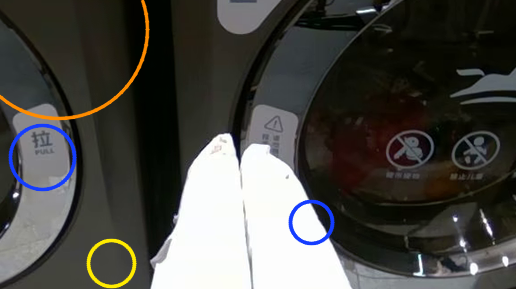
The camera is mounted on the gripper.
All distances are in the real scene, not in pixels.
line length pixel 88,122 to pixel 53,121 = 1.6 in.
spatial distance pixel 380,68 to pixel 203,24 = 7.7 in.
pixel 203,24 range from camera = 24.2 in.
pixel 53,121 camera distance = 26.5 in.
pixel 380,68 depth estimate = 26.0 in.
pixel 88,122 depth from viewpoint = 27.1 in.
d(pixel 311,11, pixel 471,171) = 12.0 in.
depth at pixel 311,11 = 24.0 in.
